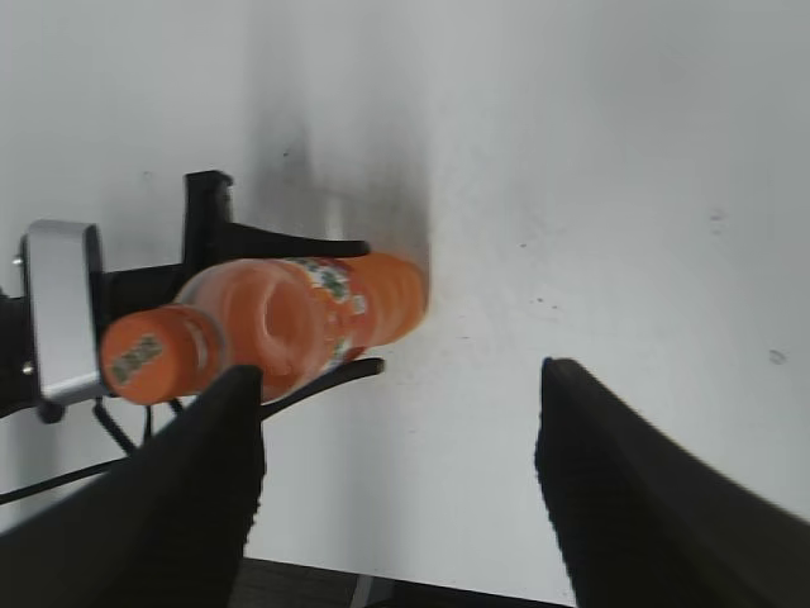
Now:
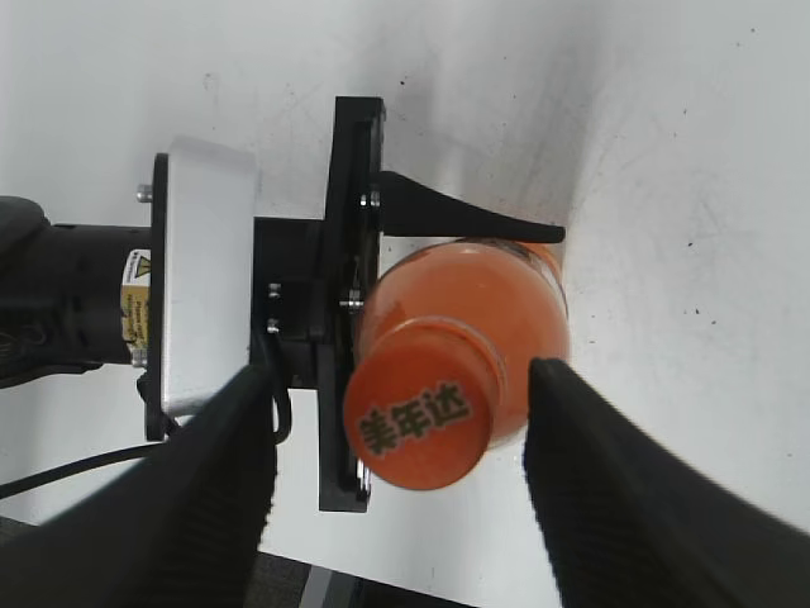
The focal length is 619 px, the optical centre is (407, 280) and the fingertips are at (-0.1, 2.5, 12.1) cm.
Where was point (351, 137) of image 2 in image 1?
[201, 201]
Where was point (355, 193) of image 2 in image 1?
[205, 240]
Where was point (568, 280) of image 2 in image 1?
[437, 288]
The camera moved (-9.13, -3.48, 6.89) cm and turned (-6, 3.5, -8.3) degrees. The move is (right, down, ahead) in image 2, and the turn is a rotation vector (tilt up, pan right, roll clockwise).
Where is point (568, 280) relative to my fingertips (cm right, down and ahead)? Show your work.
Match in image 1: (437, 288)
Lens distortion: small
Corrected for the turn = (437, 288) rotated by (6, -3.5, 8.3) degrees = (403, 225)
Disparity in x = 403 - 568 = -165 px
Pixels from centre = 403 - 407 = -4 px
Depth = (focal length * move right - pixels from centre * move ahead) / disparity = (619 * (-9.13) - (-4) * 6.89) / (-165) = (-5651.47 - (-27.56)) / (-165) = -5623.91 / (-165) = 34.1 cm
Right of the camera = (x - centre x) * depth / focal length = (568 - 407) * 34.1 / 619 = 8.9 cm
Down from the camera = (y - centre y) * depth / focal length = (280 - 280) * 34.1 / 619 = 0.0 cm
From the fingertips = (right, down, depth) - fingertips = (8.9, 0.0, 34.1) - (-0.1, 2.5, 12.1) = (9.0, -2.5, 22.0) cm
Between the fingers? no
